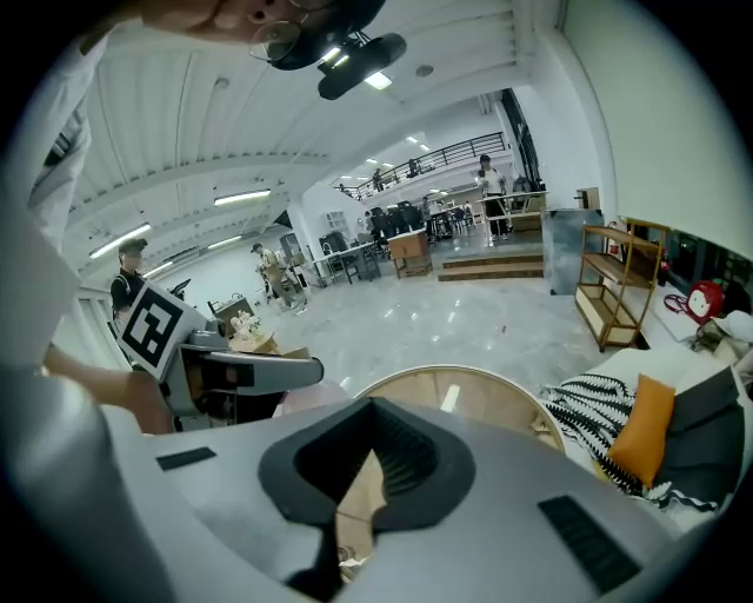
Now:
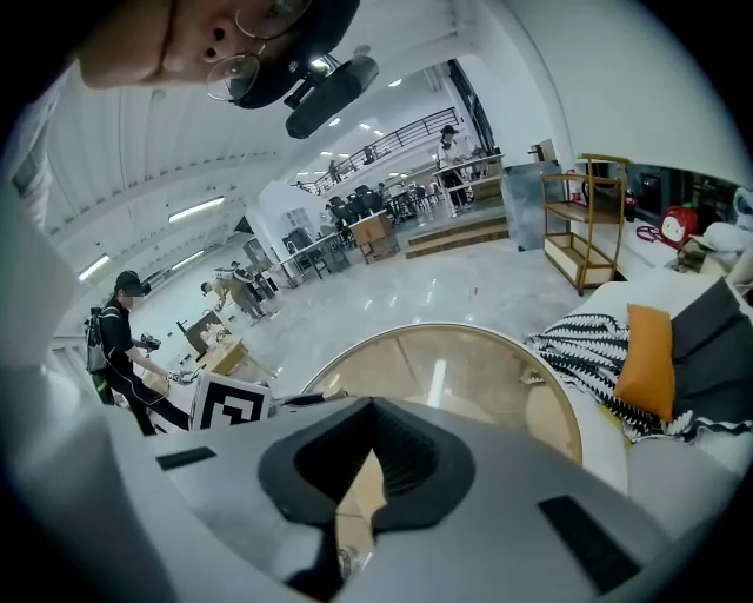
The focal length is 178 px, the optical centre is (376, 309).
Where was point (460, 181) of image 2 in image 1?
[502, 212]
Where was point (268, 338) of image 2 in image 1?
[294, 334]
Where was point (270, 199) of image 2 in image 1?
[312, 198]
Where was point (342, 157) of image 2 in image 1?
[387, 166]
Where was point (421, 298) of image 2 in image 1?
[449, 325]
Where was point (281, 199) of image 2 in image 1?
[324, 200]
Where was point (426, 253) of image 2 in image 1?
[459, 279]
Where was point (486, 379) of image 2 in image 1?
[504, 424]
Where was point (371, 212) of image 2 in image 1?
[410, 228]
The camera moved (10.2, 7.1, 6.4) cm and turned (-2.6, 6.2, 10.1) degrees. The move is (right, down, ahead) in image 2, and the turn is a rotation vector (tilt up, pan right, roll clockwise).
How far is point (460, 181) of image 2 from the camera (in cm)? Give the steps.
Match in image 1: (502, 212)
Lens distortion: too large to triangulate
Depth by eye ≈ 238.5 cm
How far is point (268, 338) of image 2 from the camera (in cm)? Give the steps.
Match in image 1: (294, 334)
Lens distortion: too large to triangulate
Depth by eye ≈ 219.8 cm
